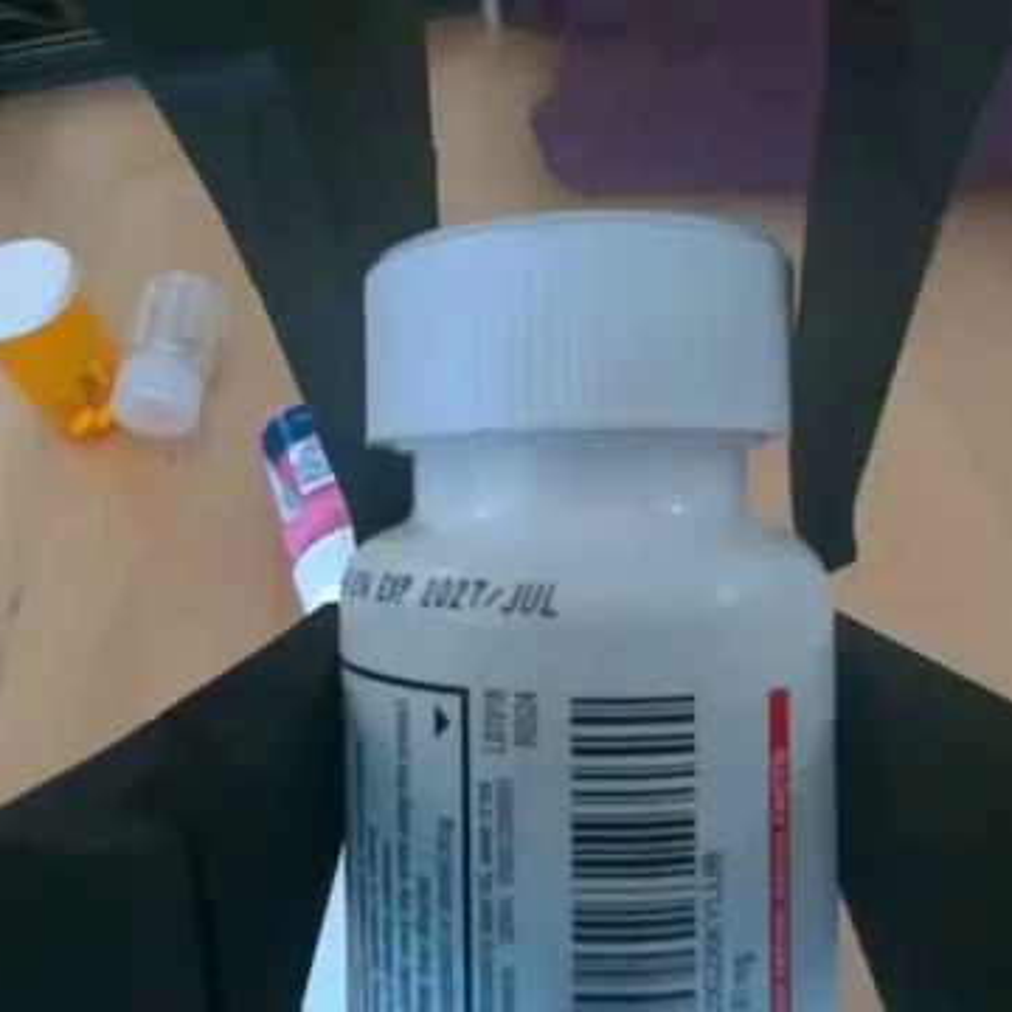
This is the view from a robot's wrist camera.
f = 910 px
The actual length of the white cap @ (558, 321) is close to 4 cm.
The white cap @ (558, 321) is roughly 2 cm across.
The white cap @ (558, 321) sits 8 cm from the camera.
